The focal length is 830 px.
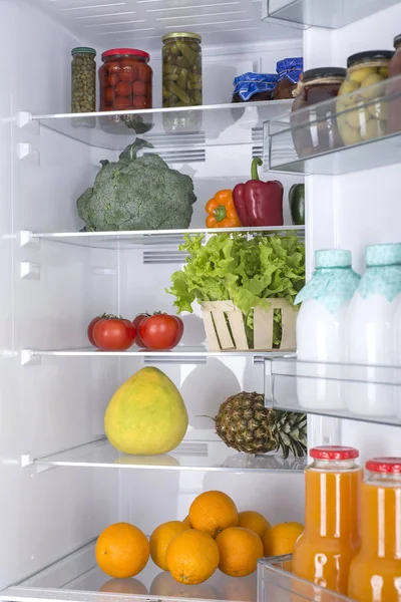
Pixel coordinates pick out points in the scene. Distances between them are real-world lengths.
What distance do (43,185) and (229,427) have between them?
81 cm

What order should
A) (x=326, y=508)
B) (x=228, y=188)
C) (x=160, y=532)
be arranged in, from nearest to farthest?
1. (x=326, y=508)
2. (x=160, y=532)
3. (x=228, y=188)

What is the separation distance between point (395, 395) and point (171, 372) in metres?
1.40

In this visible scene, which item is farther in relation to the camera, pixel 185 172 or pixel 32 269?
pixel 185 172

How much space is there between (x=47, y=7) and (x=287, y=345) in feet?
3.57

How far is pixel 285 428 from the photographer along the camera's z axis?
2.11 m

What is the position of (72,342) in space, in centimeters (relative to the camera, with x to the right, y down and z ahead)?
(-37, 12, 238)

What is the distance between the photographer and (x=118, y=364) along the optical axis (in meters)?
2.63

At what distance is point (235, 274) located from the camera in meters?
2.01

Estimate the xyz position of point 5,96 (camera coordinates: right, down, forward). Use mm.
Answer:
(-479, -501, 2043)

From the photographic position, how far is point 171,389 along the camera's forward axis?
2244 millimetres

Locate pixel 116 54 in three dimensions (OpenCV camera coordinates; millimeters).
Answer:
(-221, -650, 2197)

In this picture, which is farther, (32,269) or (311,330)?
(32,269)

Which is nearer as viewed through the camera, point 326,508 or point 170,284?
point 326,508

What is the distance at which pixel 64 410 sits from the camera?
233cm

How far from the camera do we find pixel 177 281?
2121 mm

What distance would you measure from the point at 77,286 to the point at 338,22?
3.76 ft

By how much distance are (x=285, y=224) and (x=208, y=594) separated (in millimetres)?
1037

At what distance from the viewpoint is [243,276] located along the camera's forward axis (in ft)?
6.60

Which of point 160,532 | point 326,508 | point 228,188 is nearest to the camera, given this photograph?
point 326,508

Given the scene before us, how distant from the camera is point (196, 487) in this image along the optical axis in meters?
2.52

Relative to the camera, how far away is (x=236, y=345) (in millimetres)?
2037

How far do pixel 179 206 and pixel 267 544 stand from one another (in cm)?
90
